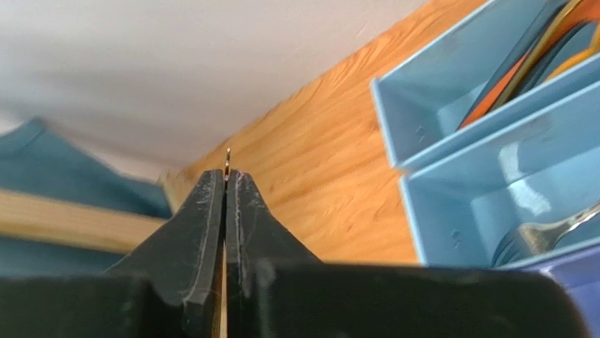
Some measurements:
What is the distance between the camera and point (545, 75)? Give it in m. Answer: Estimated at 0.316 metres.
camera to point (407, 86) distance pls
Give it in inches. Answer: Somewhere near 15.5 inches.
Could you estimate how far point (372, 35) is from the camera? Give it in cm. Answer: It's 49.8 centimetres away.
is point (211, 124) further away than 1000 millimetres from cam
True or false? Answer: false
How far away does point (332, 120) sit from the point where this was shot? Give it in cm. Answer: I'd estimate 52.3 centimetres.
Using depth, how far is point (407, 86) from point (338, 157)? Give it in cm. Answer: They're about 13.1 centimetres apart.
